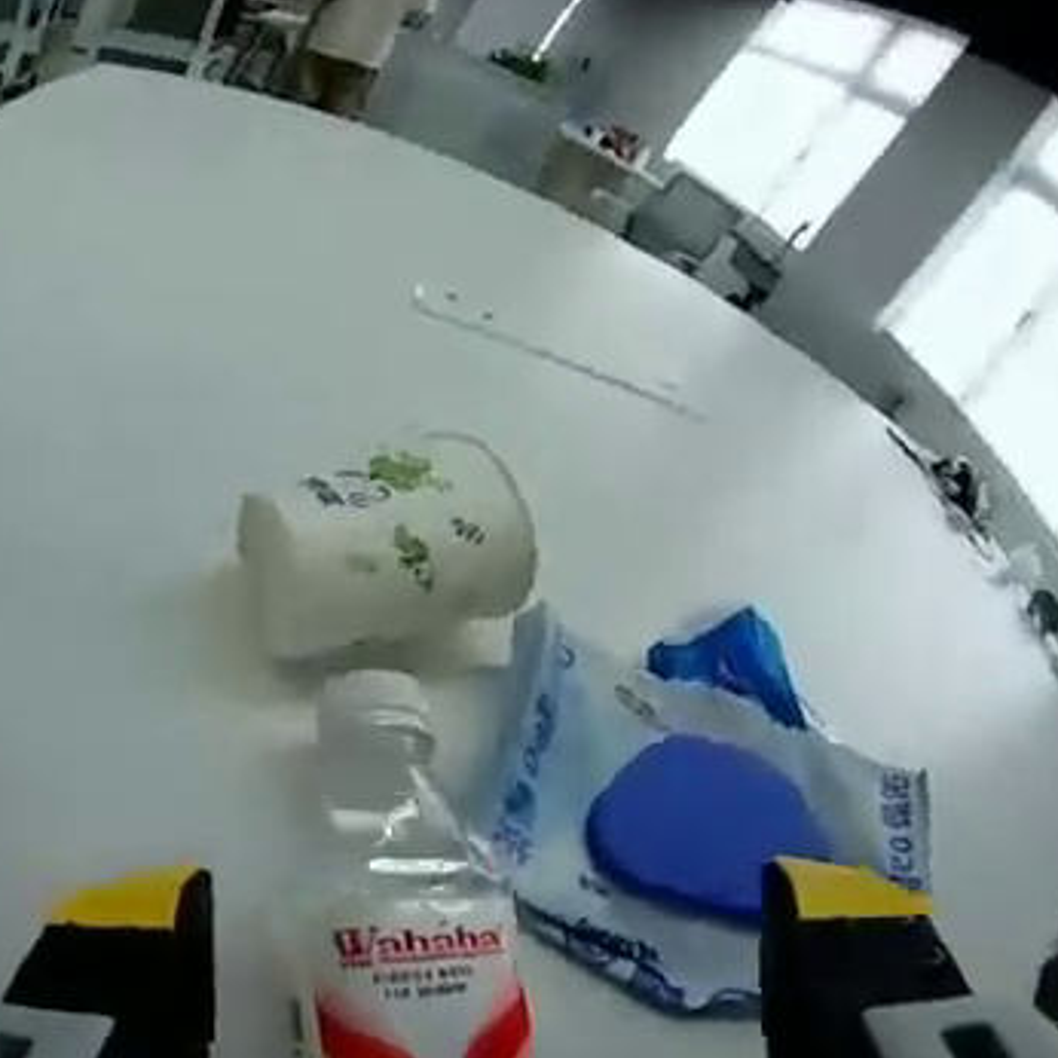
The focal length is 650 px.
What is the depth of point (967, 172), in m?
1.827
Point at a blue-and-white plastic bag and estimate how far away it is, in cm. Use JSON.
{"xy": [579, 710], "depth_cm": 23.6}
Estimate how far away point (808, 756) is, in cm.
25.5
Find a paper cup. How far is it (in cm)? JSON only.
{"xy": [402, 542], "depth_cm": 18.9}
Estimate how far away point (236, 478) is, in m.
0.246
